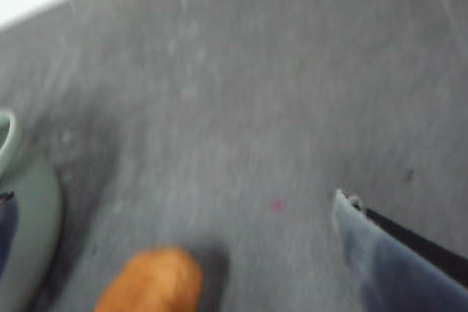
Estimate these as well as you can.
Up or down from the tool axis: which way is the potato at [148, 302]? down
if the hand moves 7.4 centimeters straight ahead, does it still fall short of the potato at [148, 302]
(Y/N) Y
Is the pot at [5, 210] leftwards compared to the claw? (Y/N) Y
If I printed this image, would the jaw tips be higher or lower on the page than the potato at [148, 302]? higher
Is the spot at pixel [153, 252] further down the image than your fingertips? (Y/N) Y
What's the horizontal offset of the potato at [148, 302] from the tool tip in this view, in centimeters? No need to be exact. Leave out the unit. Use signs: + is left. 2
